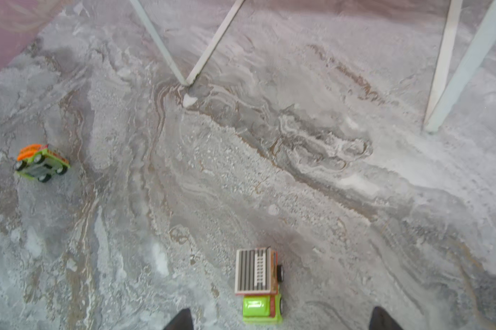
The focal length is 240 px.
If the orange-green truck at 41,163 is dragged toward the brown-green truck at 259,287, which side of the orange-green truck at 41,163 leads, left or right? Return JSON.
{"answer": "right"}
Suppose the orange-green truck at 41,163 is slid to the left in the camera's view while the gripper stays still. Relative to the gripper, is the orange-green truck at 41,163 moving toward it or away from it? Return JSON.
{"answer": "away from it"}
